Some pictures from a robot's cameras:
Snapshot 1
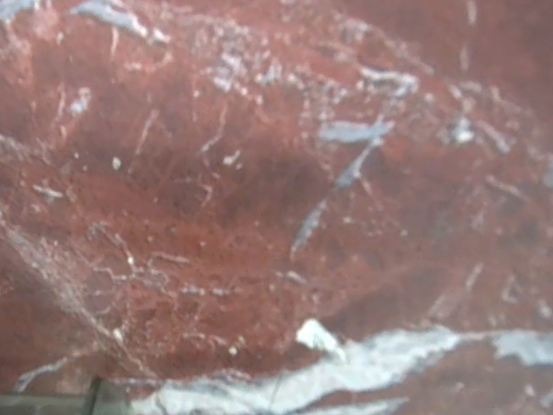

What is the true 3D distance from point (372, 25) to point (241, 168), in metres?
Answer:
Approximately 0.034 metres.
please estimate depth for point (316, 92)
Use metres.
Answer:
I'd say 0.098 metres.
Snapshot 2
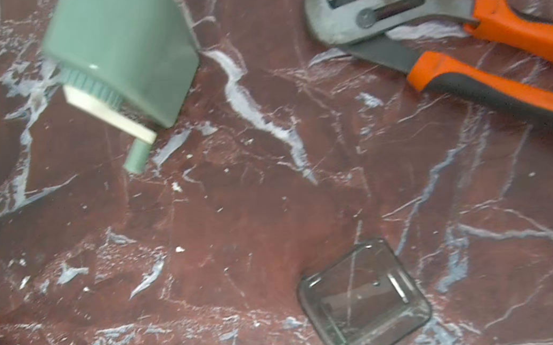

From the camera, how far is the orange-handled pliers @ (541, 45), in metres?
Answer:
Looks like 0.227 metres.
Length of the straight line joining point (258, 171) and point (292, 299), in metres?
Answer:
About 0.081 metres, straight-line.
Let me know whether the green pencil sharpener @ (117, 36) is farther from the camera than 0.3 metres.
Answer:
nope
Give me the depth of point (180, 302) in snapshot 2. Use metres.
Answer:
Maybe 0.230 metres.
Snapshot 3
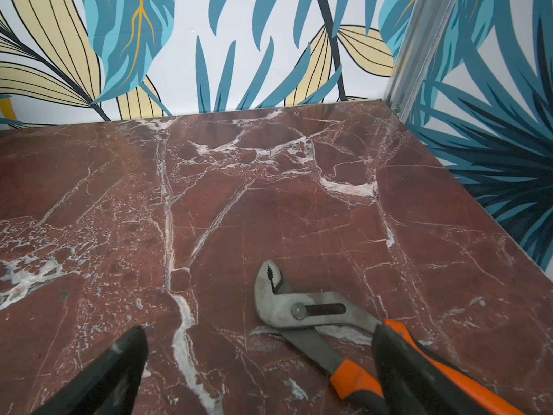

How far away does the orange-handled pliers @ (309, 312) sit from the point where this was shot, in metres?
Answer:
Looks like 0.174 metres.
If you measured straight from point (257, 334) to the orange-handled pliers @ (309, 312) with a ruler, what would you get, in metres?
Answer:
Around 0.042 metres.
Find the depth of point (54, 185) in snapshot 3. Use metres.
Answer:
It's roughly 0.267 metres from the lens.
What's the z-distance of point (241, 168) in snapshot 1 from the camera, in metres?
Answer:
Estimated at 0.097 metres.
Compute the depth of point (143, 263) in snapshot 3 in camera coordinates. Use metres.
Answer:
About 0.207 metres from the camera.
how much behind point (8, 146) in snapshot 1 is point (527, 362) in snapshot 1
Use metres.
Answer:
Estimated 0.025 metres.
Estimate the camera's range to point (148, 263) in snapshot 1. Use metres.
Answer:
Maybe 0.094 metres.
